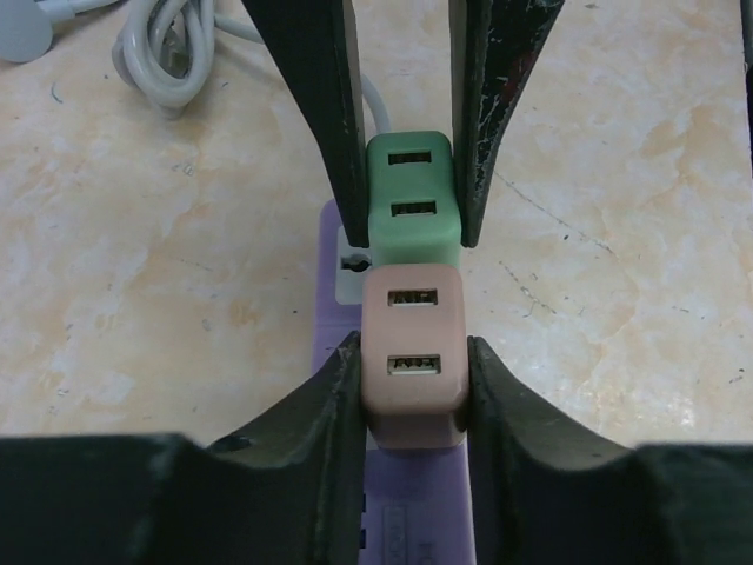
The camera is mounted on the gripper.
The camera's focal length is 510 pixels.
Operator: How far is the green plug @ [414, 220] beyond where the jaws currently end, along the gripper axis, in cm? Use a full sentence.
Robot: The along-axis distance from the fingertips to the green plug @ [414, 220] works out to 2.0 cm.
